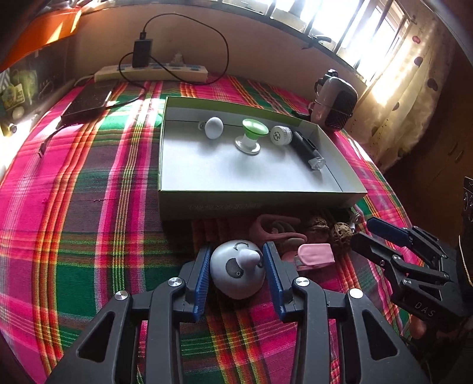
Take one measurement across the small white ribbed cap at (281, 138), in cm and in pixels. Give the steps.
True span ≈ 2.8 cm
Edge pixels: (281, 125), (281, 146)
Apparent span = 146 - 125 = 21 px
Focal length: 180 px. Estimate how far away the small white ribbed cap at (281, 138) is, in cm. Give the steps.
Distance from the camera = focal length × true span / apparent span = 180 × 2.8 / 21 = 24.0 cm
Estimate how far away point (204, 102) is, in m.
0.199
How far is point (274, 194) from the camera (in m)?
0.135
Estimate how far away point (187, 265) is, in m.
0.093
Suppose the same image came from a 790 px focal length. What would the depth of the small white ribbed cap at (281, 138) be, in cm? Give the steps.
Distance from the camera = focal length × true span / apparent span = 790 × 2.8 / 21 = 105.3 cm
